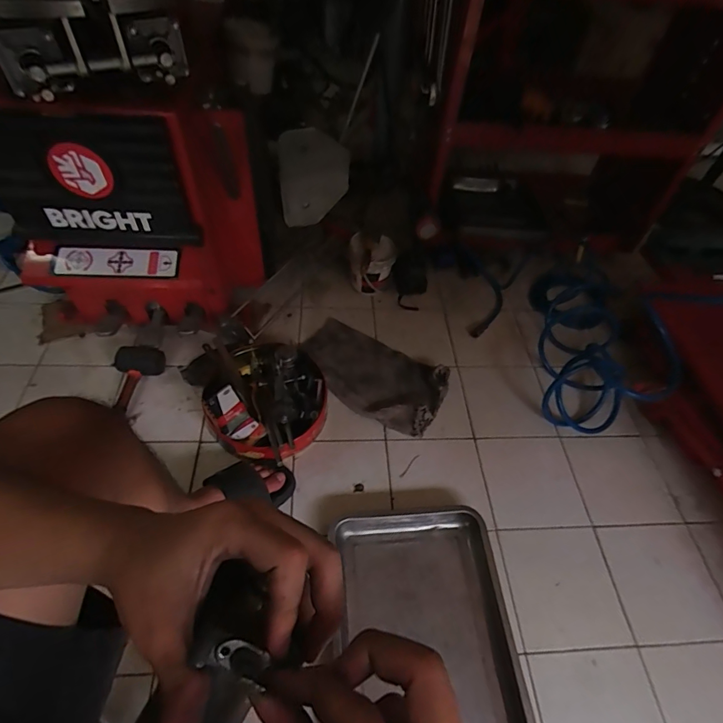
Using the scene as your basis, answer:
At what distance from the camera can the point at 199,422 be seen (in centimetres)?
90.7

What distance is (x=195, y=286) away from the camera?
0.869 m

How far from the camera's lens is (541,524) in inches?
33.18

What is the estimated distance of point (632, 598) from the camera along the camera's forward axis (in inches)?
30.44

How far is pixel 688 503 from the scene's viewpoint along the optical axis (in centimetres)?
88.9

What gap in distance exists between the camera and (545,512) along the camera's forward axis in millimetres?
856

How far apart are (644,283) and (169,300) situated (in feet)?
3.748

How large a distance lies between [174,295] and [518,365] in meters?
0.830

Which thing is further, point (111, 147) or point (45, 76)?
point (111, 147)

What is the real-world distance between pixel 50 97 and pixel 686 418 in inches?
50.58

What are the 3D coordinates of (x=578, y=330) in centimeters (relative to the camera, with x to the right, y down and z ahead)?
(58.8, -8.3, 115.8)

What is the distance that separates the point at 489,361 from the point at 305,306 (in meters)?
0.499

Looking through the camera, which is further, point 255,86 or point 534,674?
point 255,86

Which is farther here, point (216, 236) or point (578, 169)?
point (578, 169)

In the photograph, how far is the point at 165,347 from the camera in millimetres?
1024

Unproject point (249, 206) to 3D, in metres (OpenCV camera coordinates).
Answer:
(-0.250, -0.346, 0.957)

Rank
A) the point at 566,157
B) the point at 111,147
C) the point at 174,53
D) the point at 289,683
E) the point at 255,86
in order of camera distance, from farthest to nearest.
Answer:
the point at 566,157
the point at 255,86
the point at 111,147
the point at 174,53
the point at 289,683

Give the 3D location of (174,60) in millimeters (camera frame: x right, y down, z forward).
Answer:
(-276, -444, 631)

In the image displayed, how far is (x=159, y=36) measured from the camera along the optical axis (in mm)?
613

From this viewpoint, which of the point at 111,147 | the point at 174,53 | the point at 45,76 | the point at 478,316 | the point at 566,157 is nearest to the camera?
the point at 45,76

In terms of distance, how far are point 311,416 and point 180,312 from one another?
0.414m

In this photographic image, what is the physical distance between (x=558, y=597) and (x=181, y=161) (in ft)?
3.525

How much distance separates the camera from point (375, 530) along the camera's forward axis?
0.797 m
